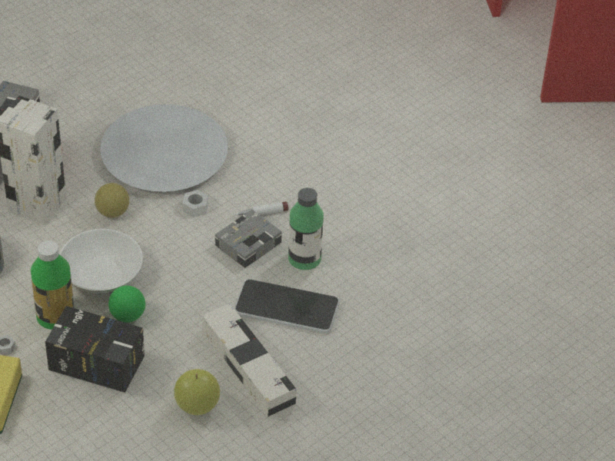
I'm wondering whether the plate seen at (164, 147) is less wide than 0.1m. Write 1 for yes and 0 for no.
0

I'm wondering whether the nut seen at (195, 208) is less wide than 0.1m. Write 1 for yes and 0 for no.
1

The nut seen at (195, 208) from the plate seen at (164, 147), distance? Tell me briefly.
Approximately 0.17m.

